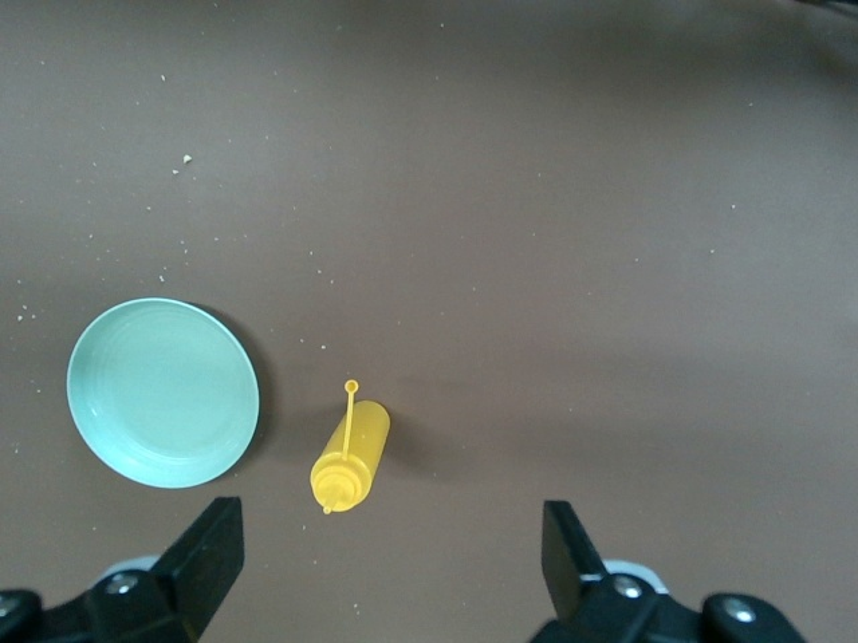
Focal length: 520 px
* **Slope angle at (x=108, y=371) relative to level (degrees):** 14
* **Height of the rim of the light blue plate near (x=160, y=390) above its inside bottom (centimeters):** 1.8
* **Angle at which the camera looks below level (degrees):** 81
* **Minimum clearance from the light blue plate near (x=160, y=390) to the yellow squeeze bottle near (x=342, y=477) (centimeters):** 9.0
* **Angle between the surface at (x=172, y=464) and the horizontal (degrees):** 30
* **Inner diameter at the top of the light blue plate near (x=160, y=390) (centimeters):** 18.5
